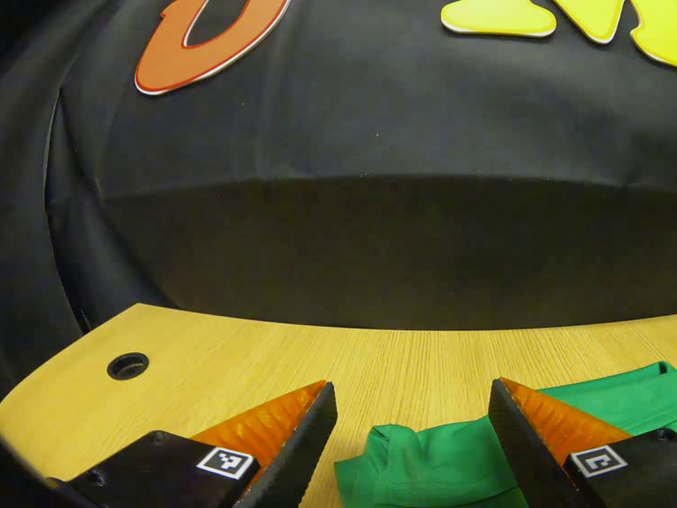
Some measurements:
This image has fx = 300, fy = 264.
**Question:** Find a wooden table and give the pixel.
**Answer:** column 407, row 364

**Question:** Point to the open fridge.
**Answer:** I don't see any open fridge in this image.

